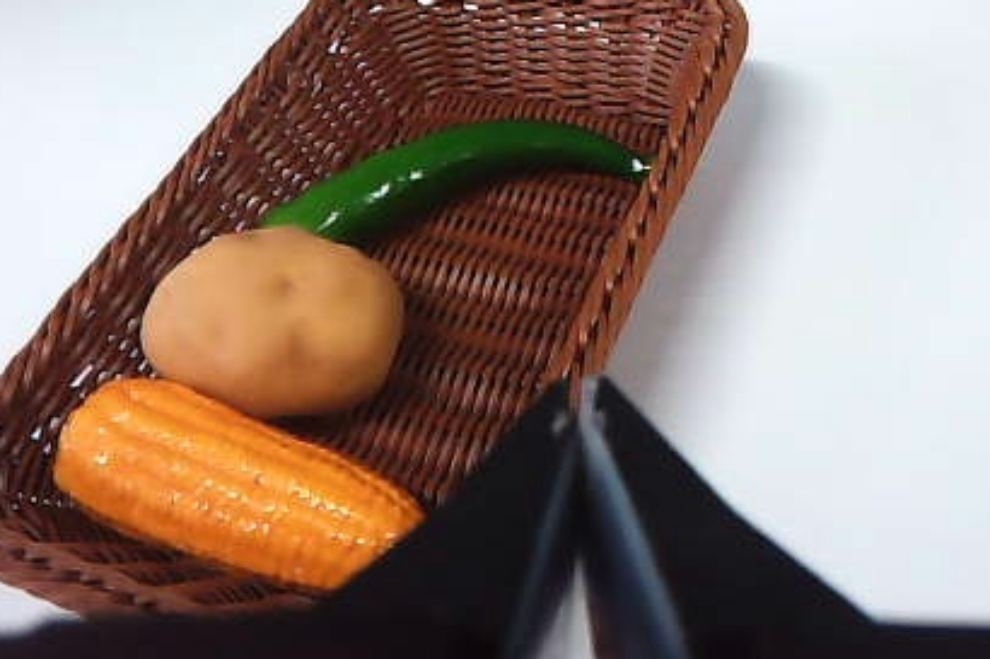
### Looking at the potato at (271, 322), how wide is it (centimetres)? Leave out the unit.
8

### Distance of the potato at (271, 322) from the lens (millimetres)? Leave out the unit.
343

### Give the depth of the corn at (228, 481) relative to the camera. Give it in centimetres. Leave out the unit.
32

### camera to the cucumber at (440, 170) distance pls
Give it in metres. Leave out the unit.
0.42

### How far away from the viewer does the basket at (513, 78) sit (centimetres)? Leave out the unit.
48

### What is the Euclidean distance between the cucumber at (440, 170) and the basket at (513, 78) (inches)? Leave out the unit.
3

